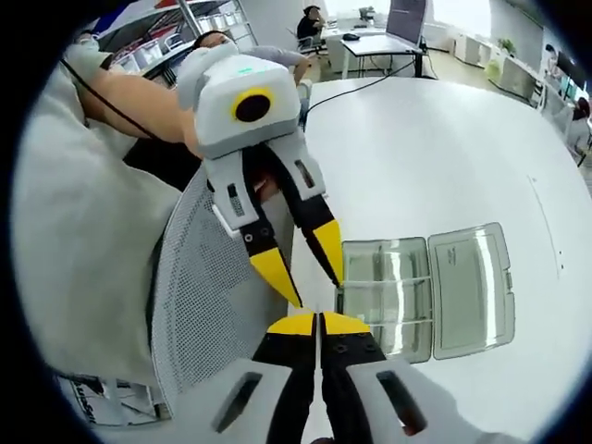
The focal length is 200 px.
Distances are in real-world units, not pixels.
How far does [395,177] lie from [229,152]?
0.969ft

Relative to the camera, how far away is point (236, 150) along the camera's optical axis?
0.13m

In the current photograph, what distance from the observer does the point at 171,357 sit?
147 millimetres

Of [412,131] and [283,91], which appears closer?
[283,91]

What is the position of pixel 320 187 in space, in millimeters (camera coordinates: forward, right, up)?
(146, 8, 29)

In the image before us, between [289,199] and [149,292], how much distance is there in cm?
20.1

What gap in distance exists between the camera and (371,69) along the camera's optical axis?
1.69 metres

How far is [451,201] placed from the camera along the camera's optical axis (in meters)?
0.28

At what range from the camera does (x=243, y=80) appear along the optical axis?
81 millimetres

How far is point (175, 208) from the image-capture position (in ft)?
0.71

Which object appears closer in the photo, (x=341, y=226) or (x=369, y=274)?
(x=369, y=274)

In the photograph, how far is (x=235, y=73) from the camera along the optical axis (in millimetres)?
82

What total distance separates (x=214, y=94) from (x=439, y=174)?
0.38 meters

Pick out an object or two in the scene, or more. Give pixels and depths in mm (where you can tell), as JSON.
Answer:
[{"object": "black cable", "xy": [371, 84]}, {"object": "box", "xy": [384, 297], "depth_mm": 246}]

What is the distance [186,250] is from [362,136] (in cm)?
40.4

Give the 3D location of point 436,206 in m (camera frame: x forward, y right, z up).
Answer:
(0.283, 0.215, 0.031)

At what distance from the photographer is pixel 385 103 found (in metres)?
0.44

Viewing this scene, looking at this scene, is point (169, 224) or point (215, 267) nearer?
point (169, 224)
